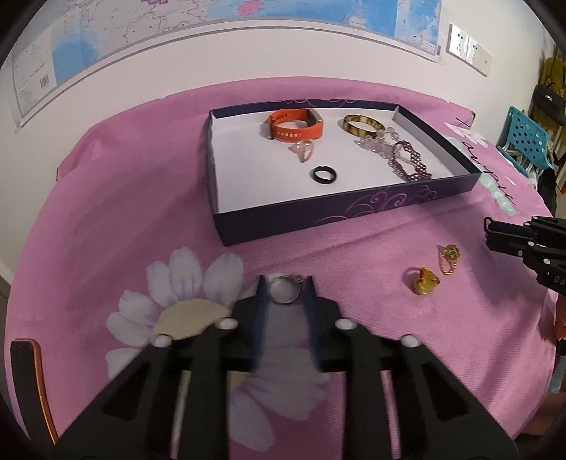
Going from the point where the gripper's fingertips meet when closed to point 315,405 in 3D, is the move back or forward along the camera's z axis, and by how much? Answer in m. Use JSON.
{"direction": "back", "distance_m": 0.047}

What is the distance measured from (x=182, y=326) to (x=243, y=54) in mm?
363

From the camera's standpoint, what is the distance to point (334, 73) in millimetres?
315

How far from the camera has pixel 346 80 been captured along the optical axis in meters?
0.322

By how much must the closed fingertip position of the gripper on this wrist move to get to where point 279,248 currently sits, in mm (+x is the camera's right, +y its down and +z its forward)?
(-3, -21, 16)

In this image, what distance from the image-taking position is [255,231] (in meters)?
0.142

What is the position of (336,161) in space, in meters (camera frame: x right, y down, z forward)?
(0.053, -0.068, 0.210)

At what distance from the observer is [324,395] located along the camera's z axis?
87 millimetres

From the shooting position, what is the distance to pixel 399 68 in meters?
0.316

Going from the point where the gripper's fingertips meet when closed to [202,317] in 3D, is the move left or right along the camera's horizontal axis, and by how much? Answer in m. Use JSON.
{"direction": "left", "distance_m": 0.048}

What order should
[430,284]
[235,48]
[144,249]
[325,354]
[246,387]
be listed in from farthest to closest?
[235,48] → [144,249] → [430,284] → [246,387] → [325,354]

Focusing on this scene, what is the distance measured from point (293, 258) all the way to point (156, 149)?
0.228 metres

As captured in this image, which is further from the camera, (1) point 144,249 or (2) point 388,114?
(2) point 388,114

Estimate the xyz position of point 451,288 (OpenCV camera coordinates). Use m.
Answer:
(0.126, 0.046, 0.124)

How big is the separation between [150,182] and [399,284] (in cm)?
23.9

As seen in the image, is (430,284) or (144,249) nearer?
(430,284)

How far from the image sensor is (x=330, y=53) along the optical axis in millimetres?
282

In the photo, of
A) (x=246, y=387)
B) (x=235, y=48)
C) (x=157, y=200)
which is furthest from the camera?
(x=235, y=48)

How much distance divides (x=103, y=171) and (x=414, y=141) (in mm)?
446

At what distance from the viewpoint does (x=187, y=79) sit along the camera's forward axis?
0.860 ft

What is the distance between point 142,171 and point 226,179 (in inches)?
4.41

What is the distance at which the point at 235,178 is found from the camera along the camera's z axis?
0.188 meters

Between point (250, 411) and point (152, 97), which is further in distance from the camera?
point (152, 97)

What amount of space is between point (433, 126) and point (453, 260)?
1.006 feet

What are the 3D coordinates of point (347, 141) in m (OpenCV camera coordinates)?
(0.076, -0.104, 0.238)

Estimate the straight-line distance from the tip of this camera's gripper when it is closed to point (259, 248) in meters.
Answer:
0.031

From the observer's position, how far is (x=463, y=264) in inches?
5.38
